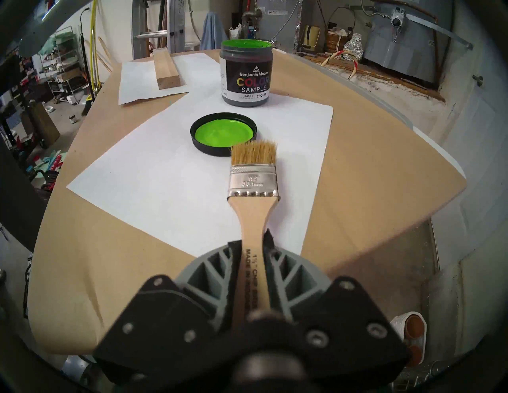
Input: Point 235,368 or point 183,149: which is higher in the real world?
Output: point 235,368
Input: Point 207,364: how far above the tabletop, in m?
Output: 0.063
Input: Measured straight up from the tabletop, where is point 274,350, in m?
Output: 0.062
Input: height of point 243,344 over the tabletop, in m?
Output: 0.061
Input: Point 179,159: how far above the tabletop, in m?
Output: 0.000
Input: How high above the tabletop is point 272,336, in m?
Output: 0.060
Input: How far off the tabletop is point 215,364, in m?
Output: 0.063
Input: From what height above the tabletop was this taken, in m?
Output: 0.125
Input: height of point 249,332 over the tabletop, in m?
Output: 0.058
